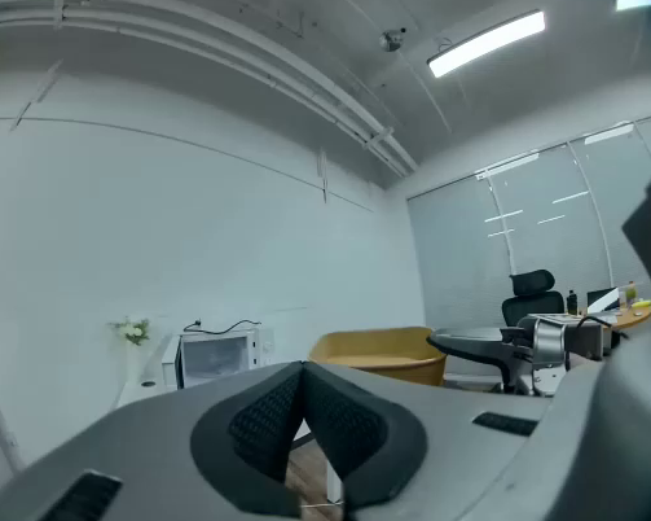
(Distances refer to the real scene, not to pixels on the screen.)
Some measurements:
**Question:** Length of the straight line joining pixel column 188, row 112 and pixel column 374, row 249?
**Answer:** 243 centimeters

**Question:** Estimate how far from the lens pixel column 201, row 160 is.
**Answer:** 115 centimeters

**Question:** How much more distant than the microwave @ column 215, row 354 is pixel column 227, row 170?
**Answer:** 53 centimeters

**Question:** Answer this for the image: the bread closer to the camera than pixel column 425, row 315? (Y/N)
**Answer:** Not visible

